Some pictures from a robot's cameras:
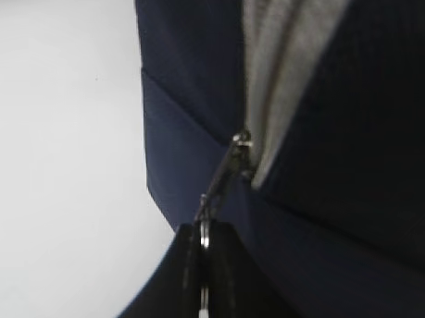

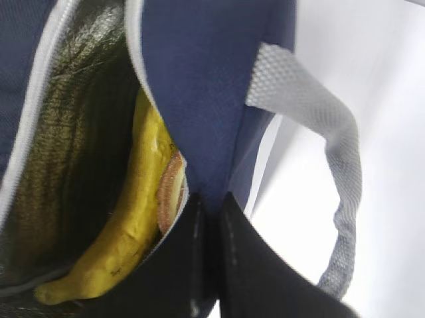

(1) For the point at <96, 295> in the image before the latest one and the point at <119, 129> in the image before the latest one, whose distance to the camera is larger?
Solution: The point at <119, 129> in the image before the latest one.
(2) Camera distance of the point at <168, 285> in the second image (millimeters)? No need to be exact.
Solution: Approx. 65 mm.
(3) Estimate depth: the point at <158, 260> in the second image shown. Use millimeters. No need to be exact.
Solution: Approx. 76 mm.
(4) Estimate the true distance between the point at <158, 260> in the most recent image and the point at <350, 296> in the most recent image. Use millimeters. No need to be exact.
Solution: Approx. 338 mm.
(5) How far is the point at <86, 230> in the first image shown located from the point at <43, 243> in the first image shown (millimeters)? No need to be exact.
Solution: Approx. 21 mm.
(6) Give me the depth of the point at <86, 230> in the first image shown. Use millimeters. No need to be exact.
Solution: Approx. 225 mm.
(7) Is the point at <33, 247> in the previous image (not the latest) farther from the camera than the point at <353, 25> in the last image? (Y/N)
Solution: N.
